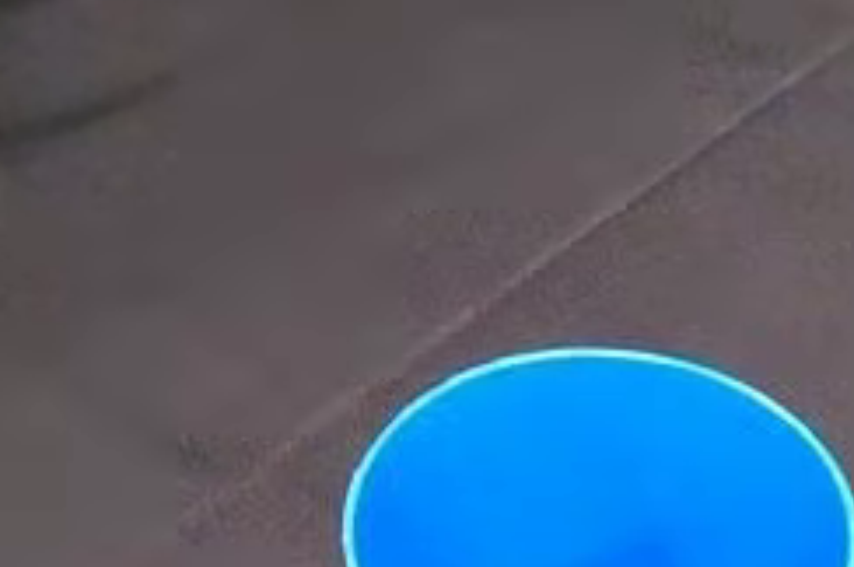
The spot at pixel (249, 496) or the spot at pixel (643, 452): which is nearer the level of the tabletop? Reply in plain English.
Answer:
It's the spot at pixel (249, 496).
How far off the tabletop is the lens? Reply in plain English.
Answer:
The camera is at 209 millimetres.
